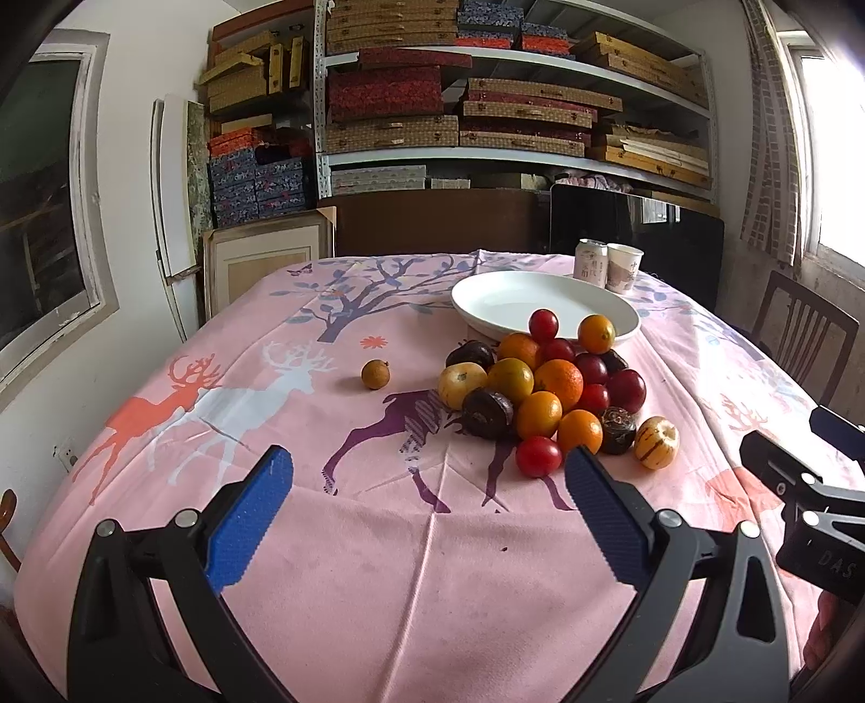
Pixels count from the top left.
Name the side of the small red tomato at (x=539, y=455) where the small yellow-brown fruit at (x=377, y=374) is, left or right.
left
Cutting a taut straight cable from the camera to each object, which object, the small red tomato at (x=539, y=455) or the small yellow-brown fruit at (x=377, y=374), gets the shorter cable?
the small red tomato
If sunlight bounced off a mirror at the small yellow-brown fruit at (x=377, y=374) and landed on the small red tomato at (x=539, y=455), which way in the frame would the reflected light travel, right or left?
right
